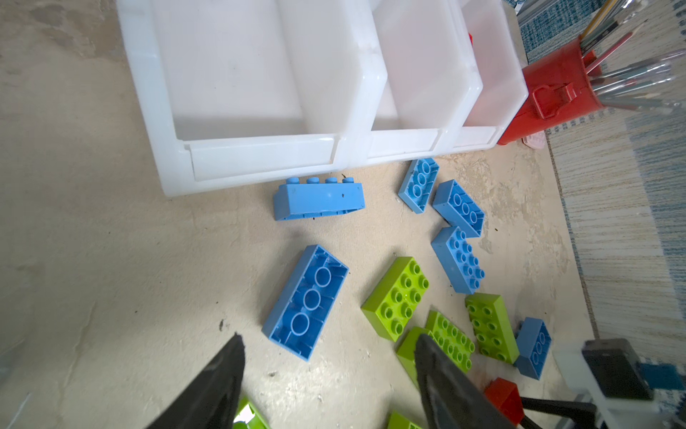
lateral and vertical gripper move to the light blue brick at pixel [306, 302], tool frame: Left 1 cm, down 4 cm.
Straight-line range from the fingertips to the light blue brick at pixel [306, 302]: 8 cm.
